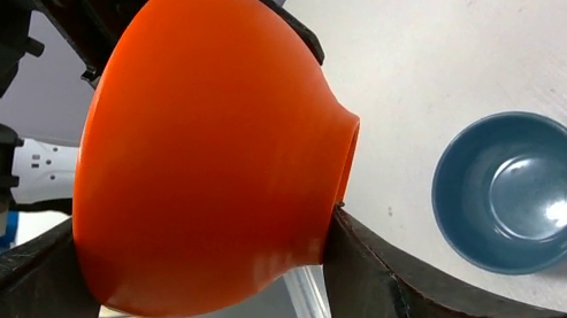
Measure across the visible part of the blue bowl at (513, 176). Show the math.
Physical size ≈ 11.6 cm
Edges: (511, 113), (511, 273)
Size in the image = 273 − 113 = 160 px
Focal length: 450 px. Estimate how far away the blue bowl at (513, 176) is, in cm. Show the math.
Depth = focal length × physical size / size in the image = 450 × 11.6 / 160 = 32.6 cm
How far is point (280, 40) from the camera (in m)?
0.12
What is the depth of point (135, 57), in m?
0.10
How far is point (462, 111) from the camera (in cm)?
40.7
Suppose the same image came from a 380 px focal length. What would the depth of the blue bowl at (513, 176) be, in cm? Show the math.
Depth = focal length × physical size / size in the image = 380 × 11.6 / 160 = 27.6 cm
